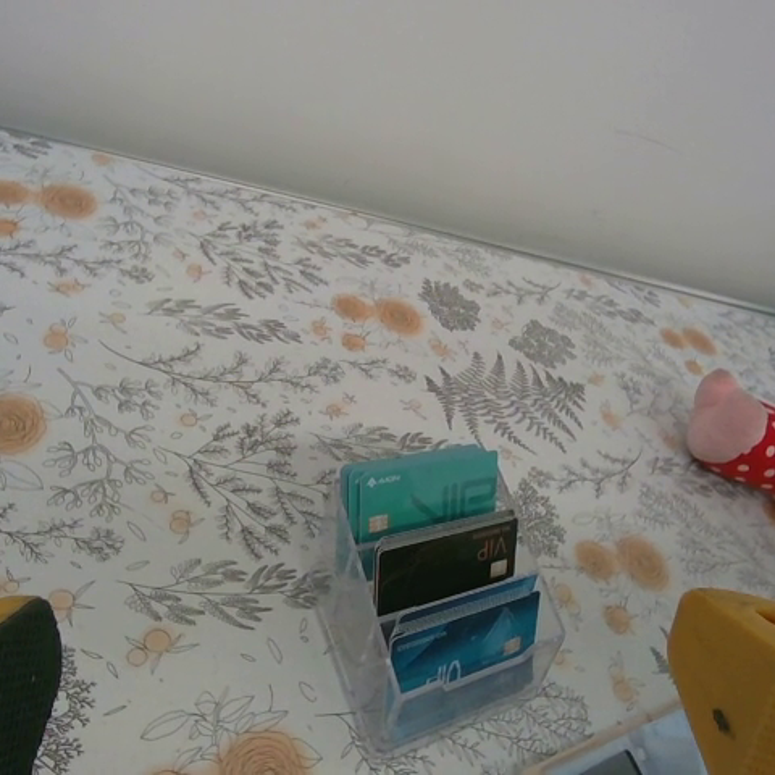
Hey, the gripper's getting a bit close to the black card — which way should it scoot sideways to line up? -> Right
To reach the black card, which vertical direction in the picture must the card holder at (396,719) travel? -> Up
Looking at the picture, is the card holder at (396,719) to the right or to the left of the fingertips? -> Right
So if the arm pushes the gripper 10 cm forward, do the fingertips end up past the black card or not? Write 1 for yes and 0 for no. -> 0
